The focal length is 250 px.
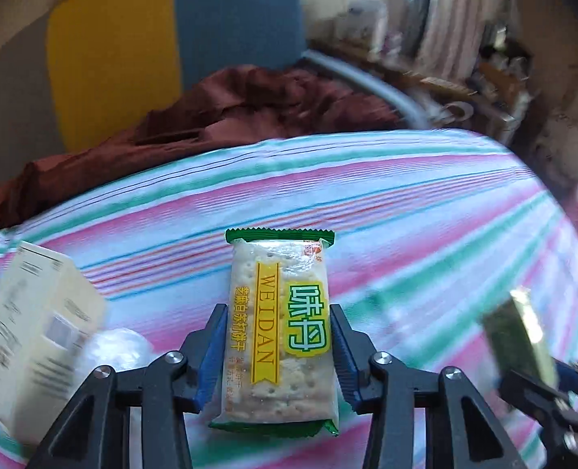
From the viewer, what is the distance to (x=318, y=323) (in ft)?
0.314

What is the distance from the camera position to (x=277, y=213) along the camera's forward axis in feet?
0.564

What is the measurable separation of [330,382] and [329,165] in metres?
0.178

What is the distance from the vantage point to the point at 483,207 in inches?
8.29

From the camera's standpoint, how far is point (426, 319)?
131 millimetres

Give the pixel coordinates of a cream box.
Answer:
(35, 337)

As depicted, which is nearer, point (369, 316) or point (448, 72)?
point (369, 316)

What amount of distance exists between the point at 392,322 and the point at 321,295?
58 millimetres

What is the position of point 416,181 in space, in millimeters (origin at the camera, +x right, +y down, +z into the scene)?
(125, -53, 219)

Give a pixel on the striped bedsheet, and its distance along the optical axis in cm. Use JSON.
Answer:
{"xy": [424, 212], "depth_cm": 19.1}

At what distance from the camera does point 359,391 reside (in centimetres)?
6.3

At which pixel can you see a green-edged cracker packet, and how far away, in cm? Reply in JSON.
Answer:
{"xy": [278, 325], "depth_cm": 9.4}

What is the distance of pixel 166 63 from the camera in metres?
0.471

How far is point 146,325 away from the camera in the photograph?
0.111m

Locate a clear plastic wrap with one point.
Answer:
(117, 349)

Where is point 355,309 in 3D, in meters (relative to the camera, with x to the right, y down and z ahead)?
(0.038, 0.042, 0.132)

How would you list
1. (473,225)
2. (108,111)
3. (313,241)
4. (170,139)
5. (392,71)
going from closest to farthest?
(313,241), (473,225), (170,139), (108,111), (392,71)

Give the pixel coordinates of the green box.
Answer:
(522, 333)

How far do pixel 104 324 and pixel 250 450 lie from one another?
4.09 inches

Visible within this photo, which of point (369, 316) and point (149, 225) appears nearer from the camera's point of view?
point (369, 316)

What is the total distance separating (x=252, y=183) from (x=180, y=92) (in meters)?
0.555

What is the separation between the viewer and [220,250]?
0.148 meters
